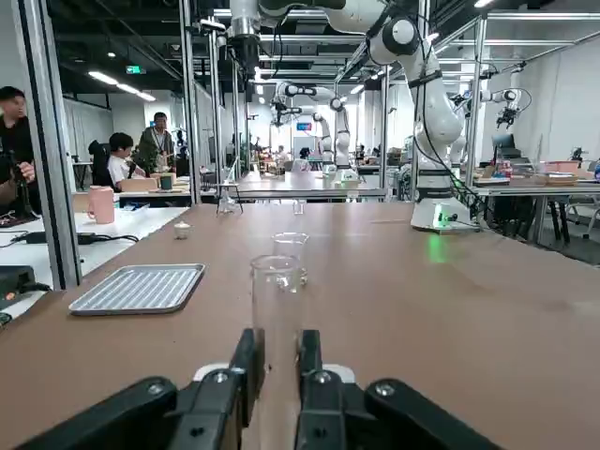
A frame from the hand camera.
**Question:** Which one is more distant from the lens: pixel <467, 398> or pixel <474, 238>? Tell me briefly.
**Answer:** Pixel <474, 238> is farther.

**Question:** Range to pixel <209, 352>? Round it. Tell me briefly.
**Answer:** Close to 0.51 metres.

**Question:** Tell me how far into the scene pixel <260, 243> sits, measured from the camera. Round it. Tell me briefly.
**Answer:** 1.10 metres or so.

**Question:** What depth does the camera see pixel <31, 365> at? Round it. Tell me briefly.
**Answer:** Maybe 0.48 metres.

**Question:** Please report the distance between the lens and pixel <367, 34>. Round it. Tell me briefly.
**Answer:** It's 1.04 metres away.

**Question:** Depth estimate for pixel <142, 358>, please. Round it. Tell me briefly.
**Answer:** Somewhere near 0.49 metres.

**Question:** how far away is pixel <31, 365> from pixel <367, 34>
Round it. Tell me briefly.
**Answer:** roughly 1.08 metres

